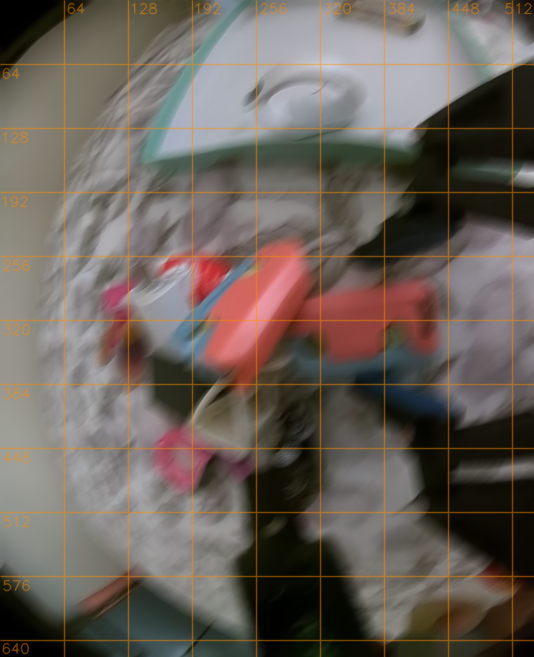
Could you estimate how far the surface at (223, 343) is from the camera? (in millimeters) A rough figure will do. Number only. 86
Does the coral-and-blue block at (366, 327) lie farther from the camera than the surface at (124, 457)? nope
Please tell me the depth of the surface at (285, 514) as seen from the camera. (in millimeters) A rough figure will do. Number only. 68
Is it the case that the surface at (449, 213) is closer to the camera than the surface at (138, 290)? yep
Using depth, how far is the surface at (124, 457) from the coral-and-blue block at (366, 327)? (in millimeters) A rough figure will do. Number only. 277
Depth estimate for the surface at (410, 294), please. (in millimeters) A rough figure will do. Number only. 97
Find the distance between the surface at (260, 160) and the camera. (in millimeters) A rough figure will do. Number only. 128
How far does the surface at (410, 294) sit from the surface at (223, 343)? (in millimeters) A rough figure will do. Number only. 77
